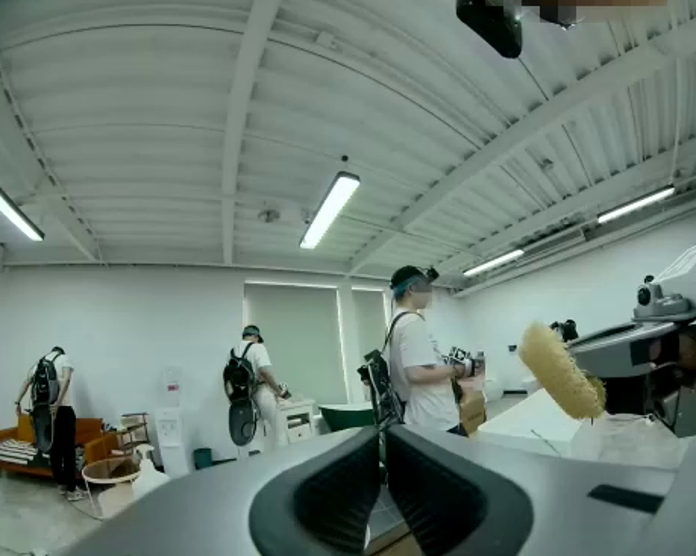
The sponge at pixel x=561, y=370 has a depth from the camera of 0.4ft.
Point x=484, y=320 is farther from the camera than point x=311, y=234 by 6.8ft.
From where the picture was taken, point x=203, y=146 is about 5.2ft away.
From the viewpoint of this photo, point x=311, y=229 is 7.7ft away.
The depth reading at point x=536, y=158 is 6.0ft.
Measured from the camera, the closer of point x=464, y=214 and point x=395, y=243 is point x=464, y=214.
